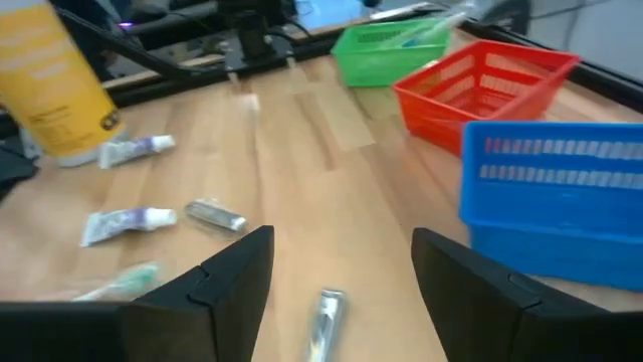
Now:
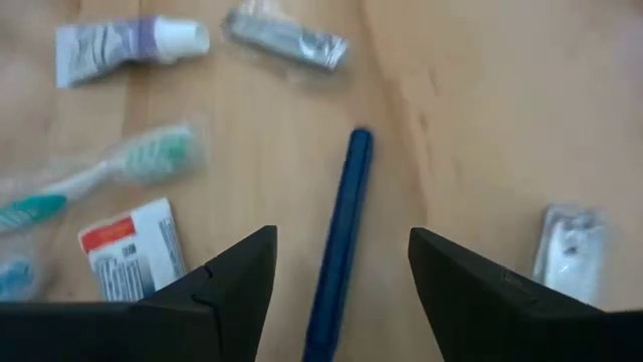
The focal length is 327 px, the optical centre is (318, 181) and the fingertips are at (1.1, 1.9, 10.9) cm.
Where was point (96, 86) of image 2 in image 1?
[105, 245]
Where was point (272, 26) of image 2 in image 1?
[211, 209]
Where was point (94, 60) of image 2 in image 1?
[107, 230]
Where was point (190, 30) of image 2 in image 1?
[166, 213]
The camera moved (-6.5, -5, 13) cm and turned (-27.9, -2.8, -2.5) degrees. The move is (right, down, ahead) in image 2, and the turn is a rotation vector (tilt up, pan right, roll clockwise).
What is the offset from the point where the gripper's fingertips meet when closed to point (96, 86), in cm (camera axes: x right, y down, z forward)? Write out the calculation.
Match in image 1: (105, 245)
Lens distortion: small, but the parallax is too slight for a reliable depth
Estimated depth ≈ 18.7 cm
Right of the camera = (x - centre x) * depth / focal length = (96 - 318) * 18.7 / 327 = -12.7 cm
Down from the camera = (y - centre y) * depth / focal length = (86 - 181) * 18.7 / 327 = -5.4 cm
From the fingertips = (right, down, depth) - fingertips = (-12.7, -5.4, 18.7) - (1.1, 1.9, 10.9) = (-13.8, -7.3, 7.8) cm
Between the fingers? no
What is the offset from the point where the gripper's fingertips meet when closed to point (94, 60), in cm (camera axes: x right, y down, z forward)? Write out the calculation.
Match in image 1: (107, 230)
Lens distortion: small, but the parallax is too slight for a reliable depth
Estimated depth ≈ 17.4 cm
Right of the camera ≈ -12.1 cm
Down from the camera ≈ -6.5 cm
From the fingertips = (right, down, depth) - fingertips = (-12.1, -6.5, 17.4) - (1.1, 1.9, 10.9) = (-13.2, -8.4, 6.5) cm
Between the fingers? no
